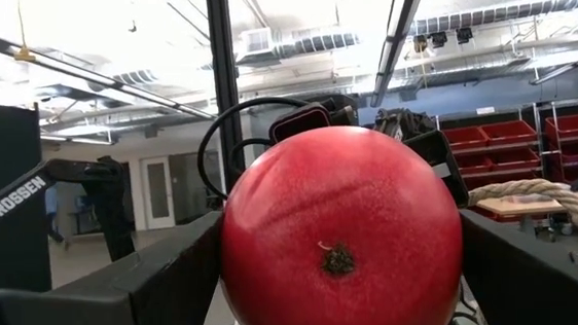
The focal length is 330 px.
Depth of pixel column 66, row 136 from the viewer?
1. 5.37 metres
2. 9.41 metres
Answer: 1.
Depth of pixel column 471, row 229 from the viewer?
1. 0.30 metres
2. 0.16 metres
3. 0.09 metres
Answer: 3.
Depth of pixel column 40, row 263 from the viewer?
1. 4.28 metres
2. 9.30 metres
3. 1.97 metres
4. 20.24 metres
Answer: 3.
Depth of pixel column 567, row 236 from the viewer?
1. 3.20 metres
2. 2.24 metres
Answer: 1.
Depth of pixel column 16, row 66 from the viewer?
1. 8.52 metres
2. 18.61 metres
3. 3.90 metres
Answer: 3.
